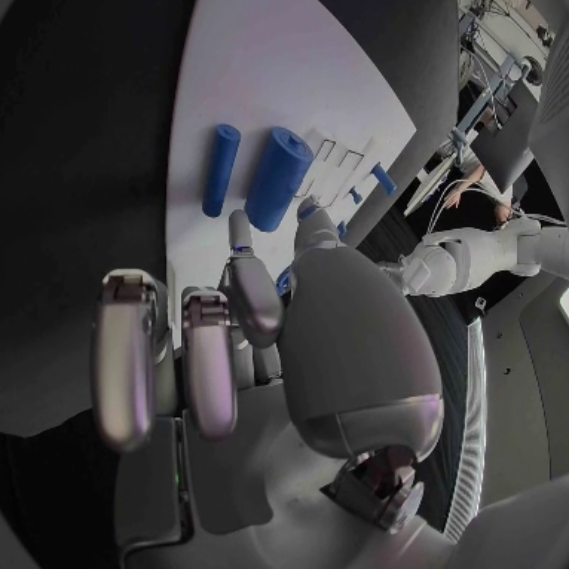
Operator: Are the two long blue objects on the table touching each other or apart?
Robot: They are lying apart, with a gap between them.
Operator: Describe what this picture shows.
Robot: A grey robotic hand reaches over a white table holding blue cylinders and other small blue and white parts, with another robot arm and a person's arm visible to the right.
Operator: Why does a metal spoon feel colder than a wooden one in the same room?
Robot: Metal conducts heat away from your hand faster than wood does.
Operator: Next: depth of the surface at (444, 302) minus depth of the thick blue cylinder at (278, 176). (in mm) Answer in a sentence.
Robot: The surface at (444, 302) is 1779 mm farther back.
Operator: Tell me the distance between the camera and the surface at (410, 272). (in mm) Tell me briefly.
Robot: Looks like 360 mm.
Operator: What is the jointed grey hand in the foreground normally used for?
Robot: Gripping and handling objects
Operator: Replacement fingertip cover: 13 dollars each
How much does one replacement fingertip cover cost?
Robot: 13 dollars
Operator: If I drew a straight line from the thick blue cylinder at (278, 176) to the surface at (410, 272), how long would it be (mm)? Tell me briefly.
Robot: Looks like 355 mm.
